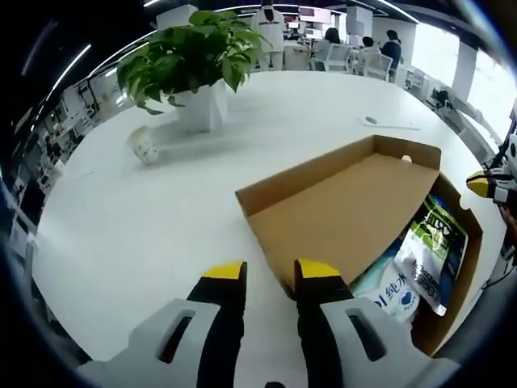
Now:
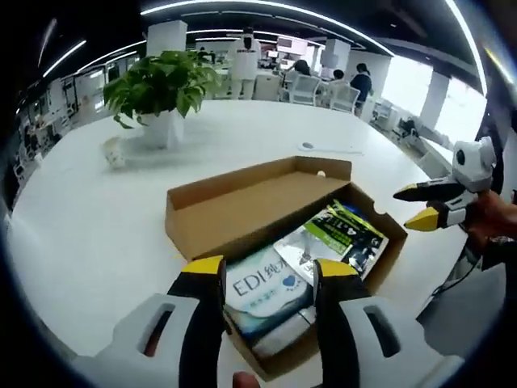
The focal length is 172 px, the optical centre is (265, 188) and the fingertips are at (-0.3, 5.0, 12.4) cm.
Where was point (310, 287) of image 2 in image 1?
[423, 301]
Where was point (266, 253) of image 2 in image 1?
[385, 272]
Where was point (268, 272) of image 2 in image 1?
[389, 293]
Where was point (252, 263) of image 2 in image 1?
[371, 287]
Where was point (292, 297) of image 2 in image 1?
[407, 315]
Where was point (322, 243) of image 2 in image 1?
[428, 249]
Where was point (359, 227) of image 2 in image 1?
[451, 226]
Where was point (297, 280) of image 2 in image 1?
[413, 296]
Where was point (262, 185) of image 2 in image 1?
[343, 174]
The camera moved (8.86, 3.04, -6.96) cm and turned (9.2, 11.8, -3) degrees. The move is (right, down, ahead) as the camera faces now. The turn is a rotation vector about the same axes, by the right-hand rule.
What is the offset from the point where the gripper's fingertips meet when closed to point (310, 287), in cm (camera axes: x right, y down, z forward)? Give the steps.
Same point in image 1: (423, 301)
Lens distortion: too large to triangulate
Depth ~ 17.3 cm
Right of the camera ~ 5.3 cm
Down from the camera ~ 11.6 cm
From the fingertips = (right, down, depth) - fingertips = (5.3, 11.6, 17.3) - (-0.3, 5.0, 12.4) = (5.6, 6.6, 4.9) cm
Between the fingers? no
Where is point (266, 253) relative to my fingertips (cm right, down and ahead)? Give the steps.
Same point in image 1: (385, 272)
Lens distortion: too large to triangulate
Depth ~ 20.3 cm
Right of the camera ~ 0.1 cm
Down from the camera ~ 8.1 cm
From the fingertips = (right, down, depth) - fingertips = (0.1, 8.1, 20.3) - (-0.3, 5.0, 12.4) = (0.4, 3.1, 7.9) cm
Between the fingers? no
